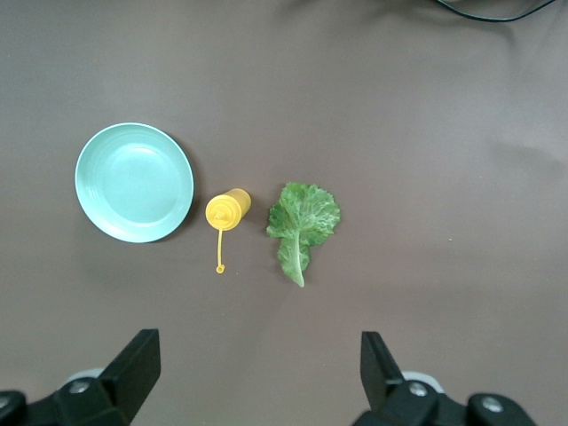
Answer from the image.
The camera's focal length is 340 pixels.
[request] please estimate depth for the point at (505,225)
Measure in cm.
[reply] 59.4 cm
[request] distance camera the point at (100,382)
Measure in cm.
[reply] 11.2 cm
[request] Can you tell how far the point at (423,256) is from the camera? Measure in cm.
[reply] 60.5 cm
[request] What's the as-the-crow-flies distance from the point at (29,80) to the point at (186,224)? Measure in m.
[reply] 0.354 m
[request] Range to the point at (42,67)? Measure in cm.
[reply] 56.6 cm
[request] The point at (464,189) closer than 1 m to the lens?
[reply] yep
